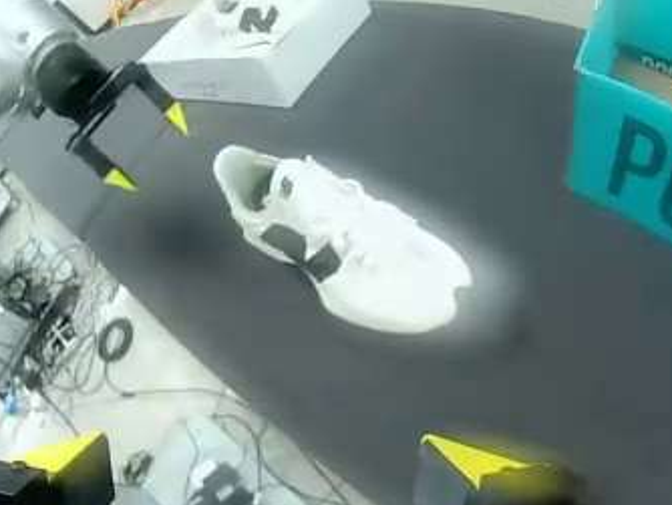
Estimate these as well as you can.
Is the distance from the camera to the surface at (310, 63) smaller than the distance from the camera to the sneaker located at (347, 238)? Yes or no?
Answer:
No.
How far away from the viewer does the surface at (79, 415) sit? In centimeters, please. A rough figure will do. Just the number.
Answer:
143
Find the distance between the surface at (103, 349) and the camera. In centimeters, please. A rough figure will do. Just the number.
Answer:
156
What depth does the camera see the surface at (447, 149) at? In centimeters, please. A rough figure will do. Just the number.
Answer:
49
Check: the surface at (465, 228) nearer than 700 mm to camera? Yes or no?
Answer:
Yes.
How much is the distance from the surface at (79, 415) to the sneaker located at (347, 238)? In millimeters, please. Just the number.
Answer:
1640
